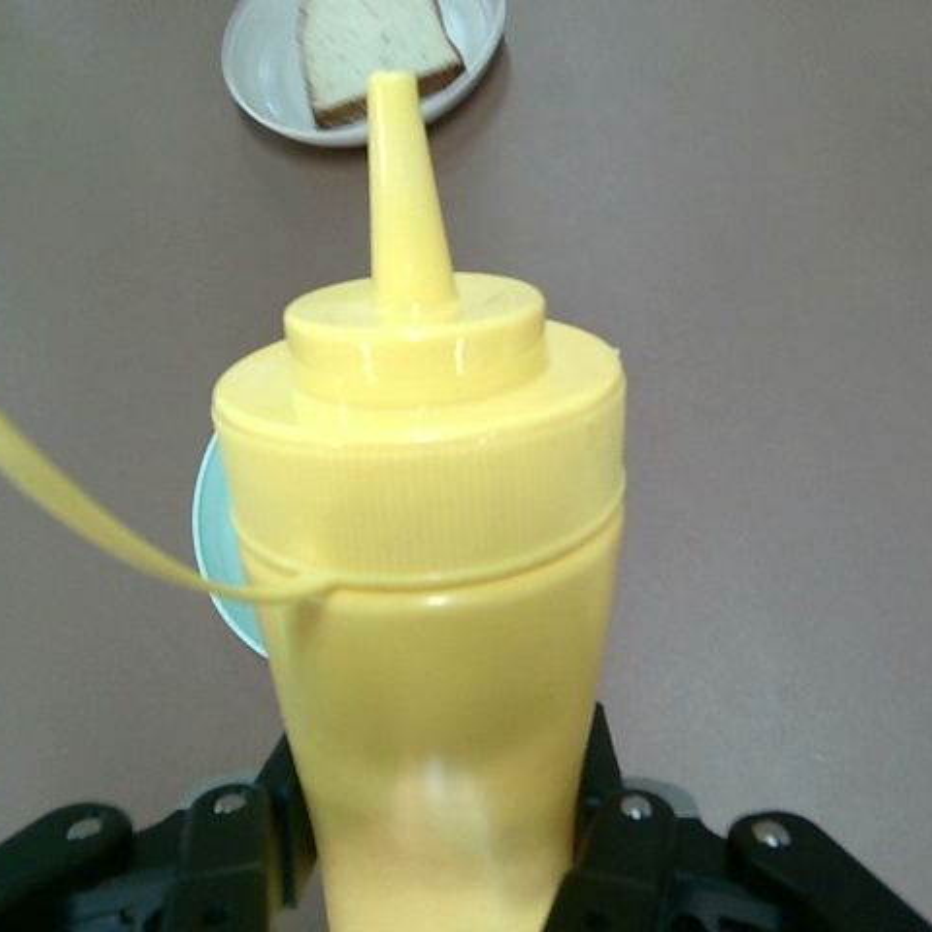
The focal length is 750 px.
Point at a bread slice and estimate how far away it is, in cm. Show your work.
Location: (350, 39)
Edge pixels: (303, 67), (444, 31)
Span in the image = √((444 - 303)² + (67 - 31)²) = 146 px
True span ≈ 10.1 cm
Distance = focal length × true span / span in the image = 750 × 10.1 / 146 = 51.9 cm
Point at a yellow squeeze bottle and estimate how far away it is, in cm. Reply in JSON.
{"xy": [422, 447], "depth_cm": 7.6}
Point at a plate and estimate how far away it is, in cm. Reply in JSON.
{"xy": [263, 72], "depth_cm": 53.2}
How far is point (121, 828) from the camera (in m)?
0.109
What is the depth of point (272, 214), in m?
0.495
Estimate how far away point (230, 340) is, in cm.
46.3
